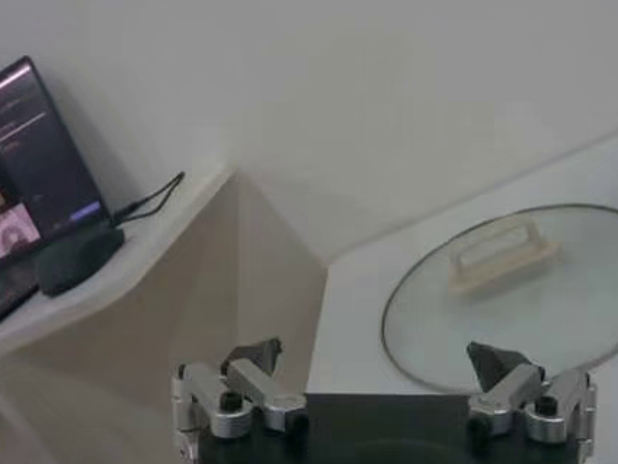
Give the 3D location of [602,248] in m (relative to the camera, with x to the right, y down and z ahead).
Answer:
(0.282, 0.015, 0.432)

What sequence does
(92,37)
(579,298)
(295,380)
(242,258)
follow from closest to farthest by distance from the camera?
(579,298) < (92,37) < (242,258) < (295,380)

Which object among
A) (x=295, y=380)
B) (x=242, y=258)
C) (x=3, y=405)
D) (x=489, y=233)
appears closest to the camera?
(x=489, y=233)

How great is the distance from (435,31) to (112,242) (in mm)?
456

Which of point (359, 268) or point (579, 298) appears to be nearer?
point (579, 298)

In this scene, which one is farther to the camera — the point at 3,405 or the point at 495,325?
the point at 3,405

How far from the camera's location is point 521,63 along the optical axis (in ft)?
1.938

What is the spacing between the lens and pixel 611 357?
1.084 ft

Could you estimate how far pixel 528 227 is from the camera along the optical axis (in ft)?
1.438

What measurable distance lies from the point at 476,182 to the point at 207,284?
0.454 metres

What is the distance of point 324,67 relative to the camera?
0.629 m

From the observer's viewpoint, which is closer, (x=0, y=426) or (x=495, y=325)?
(x=495, y=325)

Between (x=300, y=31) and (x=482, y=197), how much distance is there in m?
0.330

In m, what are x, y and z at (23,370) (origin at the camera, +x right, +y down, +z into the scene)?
(-0.526, 0.256, 0.938)

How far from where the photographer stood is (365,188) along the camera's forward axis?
2.274 ft

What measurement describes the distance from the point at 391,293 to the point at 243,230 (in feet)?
0.921

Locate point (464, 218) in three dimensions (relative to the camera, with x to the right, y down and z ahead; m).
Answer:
(0.211, -0.018, 0.629)

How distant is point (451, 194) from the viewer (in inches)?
26.70

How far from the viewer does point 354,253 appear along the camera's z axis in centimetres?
71.7

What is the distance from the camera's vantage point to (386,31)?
599 millimetres

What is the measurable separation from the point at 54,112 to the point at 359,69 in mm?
412

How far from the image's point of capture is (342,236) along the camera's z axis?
0.733m

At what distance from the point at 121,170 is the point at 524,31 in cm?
59.0
